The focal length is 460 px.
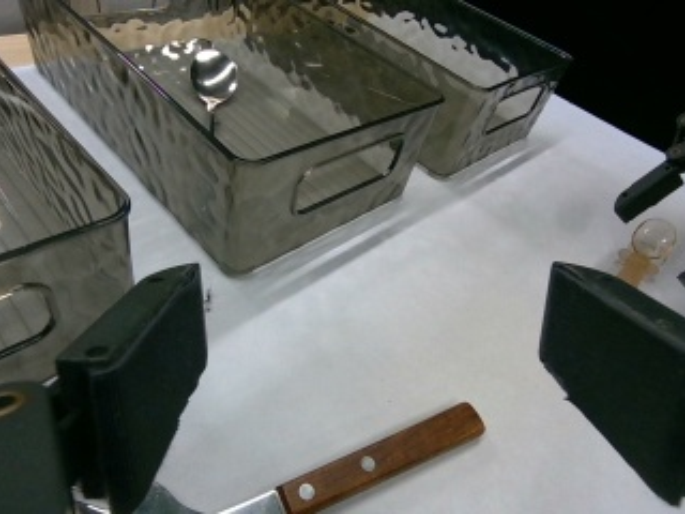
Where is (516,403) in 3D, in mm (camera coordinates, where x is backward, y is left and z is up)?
(-234, -88, -74)

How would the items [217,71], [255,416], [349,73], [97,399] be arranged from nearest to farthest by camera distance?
[97,399] < [255,416] < [349,73] < [217,71]

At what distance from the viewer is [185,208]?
0.820 ft

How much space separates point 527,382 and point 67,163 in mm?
243

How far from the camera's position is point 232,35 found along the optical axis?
1.320 ft

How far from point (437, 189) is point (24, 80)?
1.019ft

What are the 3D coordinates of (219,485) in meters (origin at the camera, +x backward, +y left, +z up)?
(-0.177, 0.047, -0.088)

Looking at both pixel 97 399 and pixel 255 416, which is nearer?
pixel 97 399

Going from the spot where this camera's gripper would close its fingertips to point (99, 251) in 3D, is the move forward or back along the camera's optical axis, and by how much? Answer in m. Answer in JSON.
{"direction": "forward", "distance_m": 0.048}

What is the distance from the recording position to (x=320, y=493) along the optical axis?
173 millimetres

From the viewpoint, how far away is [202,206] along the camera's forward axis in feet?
0.766

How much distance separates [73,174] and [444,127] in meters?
0.242

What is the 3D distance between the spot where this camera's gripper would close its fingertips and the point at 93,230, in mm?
101

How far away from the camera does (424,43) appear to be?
1.584 ft

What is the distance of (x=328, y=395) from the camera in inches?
8.41

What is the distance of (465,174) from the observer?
1.227ft

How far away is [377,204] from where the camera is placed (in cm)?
31.2

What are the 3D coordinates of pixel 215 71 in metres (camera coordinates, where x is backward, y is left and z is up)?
(-0.350, 0.097, 0.141)

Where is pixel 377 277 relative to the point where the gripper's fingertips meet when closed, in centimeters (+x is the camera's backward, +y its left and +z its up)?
(-16.0, -1.2, -0.5)

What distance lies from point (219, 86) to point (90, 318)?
229 mm

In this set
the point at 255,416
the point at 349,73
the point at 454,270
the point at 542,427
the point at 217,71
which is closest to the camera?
the point at 255,416

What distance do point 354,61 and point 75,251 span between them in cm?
23.4

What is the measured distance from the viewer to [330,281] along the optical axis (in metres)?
0.262

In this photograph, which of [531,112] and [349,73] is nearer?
[349,73]

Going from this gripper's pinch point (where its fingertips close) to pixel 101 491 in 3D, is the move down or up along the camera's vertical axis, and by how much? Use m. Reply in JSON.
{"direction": "down", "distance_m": 0.027}

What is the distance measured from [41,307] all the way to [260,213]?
10.7cm

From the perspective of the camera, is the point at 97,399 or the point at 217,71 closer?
the point at 97,399
